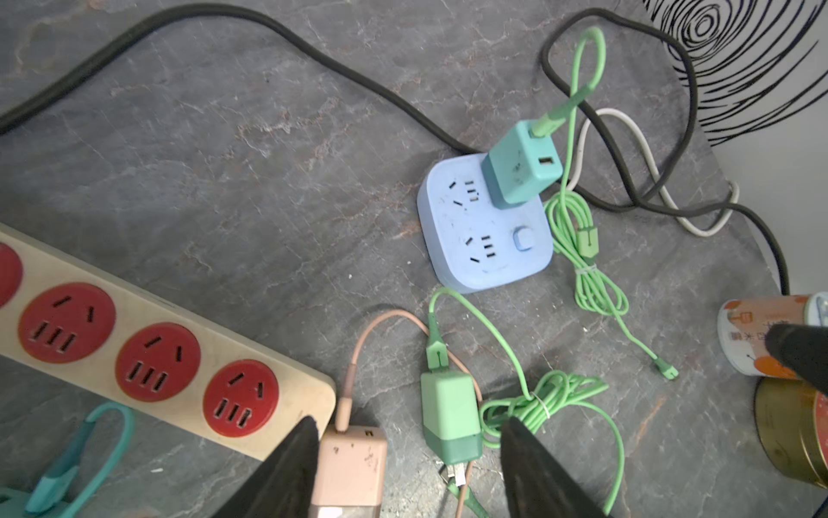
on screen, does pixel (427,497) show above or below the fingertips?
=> below
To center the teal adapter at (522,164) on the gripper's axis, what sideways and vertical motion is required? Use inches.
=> right: 2.8 in; up: 2.2 in
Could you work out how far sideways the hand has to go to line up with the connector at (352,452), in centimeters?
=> left: 3.4 cm
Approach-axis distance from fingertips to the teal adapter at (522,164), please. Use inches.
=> approximately 5.1 in
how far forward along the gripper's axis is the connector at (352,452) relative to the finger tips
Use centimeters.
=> approximately 4.1 cm
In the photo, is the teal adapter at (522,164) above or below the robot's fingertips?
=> above
